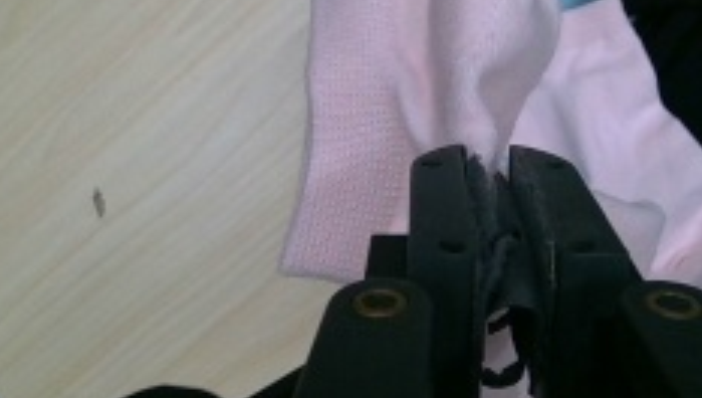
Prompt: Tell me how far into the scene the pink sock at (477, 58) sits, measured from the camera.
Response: 11.9cm

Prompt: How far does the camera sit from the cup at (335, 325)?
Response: Not found

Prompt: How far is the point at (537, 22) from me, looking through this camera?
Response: 12.5cm

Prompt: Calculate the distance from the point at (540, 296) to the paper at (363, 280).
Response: Paper not found

